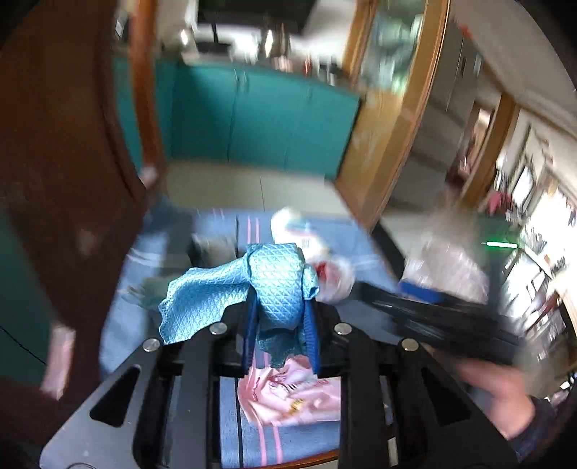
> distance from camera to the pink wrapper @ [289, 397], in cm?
Roughly 14.2 cm from the viewpoint.
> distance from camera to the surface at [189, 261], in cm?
Roughly 30.5 cm from the viewpoint.
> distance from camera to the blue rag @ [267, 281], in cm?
Roughly 10.5 cm from the viewpoint.
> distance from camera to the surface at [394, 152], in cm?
Roughly 104.7 cm from the viewpoint.
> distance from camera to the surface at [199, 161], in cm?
Roughly 146.5 cm from the viewpoint.
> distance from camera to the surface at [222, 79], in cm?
Roughly 112.5 cm from the viewpoint.
